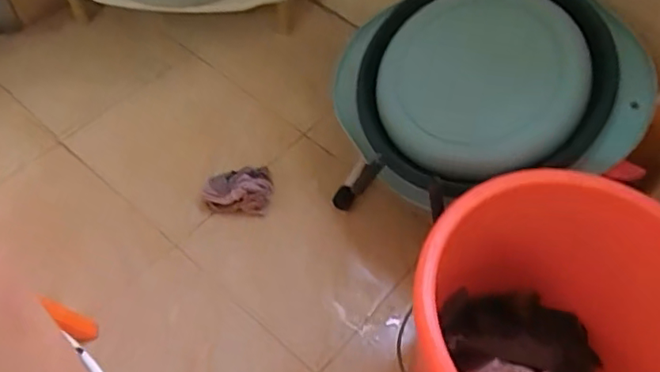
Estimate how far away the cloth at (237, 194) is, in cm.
90.3
